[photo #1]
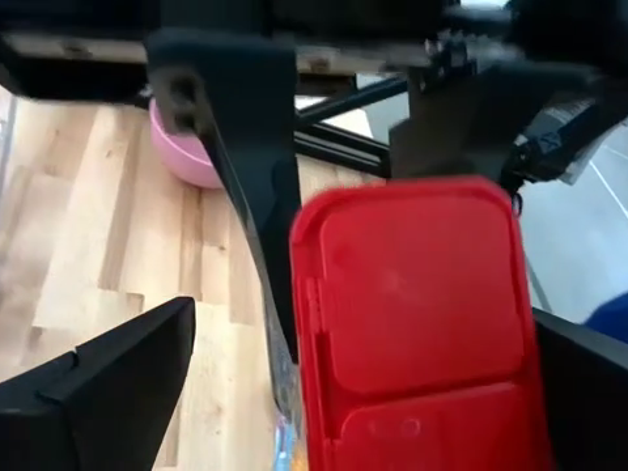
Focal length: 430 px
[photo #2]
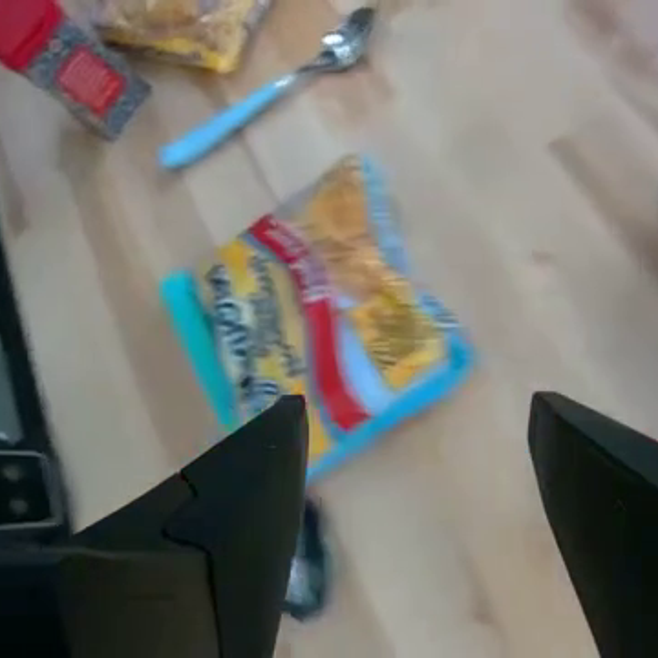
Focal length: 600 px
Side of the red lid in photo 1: right.
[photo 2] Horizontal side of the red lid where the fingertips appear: right
